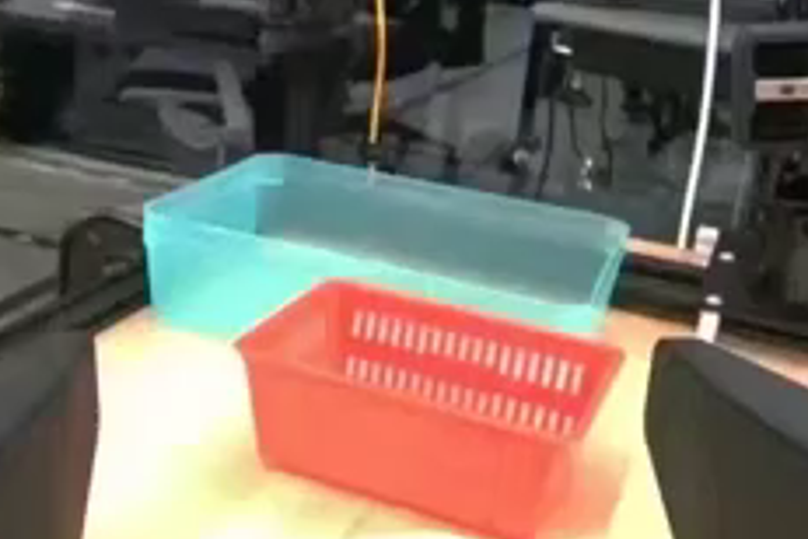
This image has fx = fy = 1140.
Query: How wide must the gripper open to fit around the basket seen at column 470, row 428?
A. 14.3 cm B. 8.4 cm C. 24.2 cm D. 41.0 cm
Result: A
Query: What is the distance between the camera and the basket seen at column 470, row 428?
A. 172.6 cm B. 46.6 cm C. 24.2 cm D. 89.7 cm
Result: B
